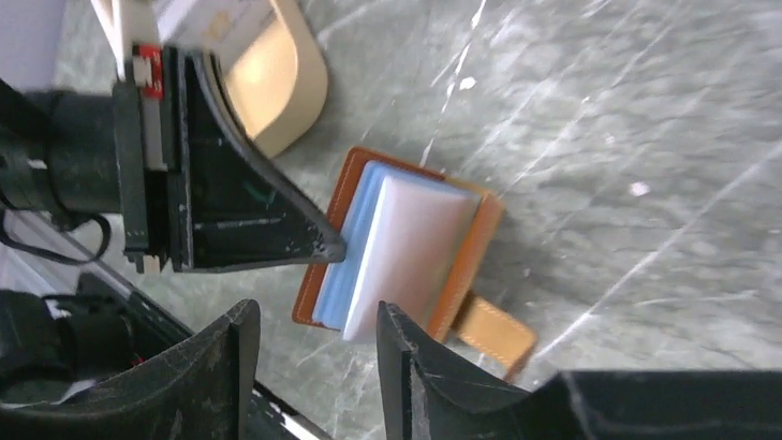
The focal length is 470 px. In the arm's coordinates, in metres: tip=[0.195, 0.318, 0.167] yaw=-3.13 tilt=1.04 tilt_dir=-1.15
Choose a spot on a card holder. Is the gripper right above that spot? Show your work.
Card holder: pixel (468, 316)
Spot straight below the gripper: (444, 299)
Error right in the picture ≈ 0.011 m
Error up in the picture ≈ -0.008 m
Picture right, in the arm's axes = (cos(yaw), sin(yaw)) = (cos(-3.13), sin(-3.13)) = (-1.000, -0.012)
Picture up, in the arm's axes = (-sin(yaw), cos(yaw)) = (0.012, -1.000)
Move = error right × picture right + error up × picture up = 0.011 × (-1.000, -0.012) + (-0.008) × (0.012, -1.000) = (-0.011, 0.008) m
Goal = tip + move = (0.195, 0.318) + (-0.011, 0.008) = (0.184, 0.326) m
Distance to move = √((-0.011)² + 0.008²) = 0.014 m
Lined up (within 0.02 m)? 0.014 < 0.02, so yes
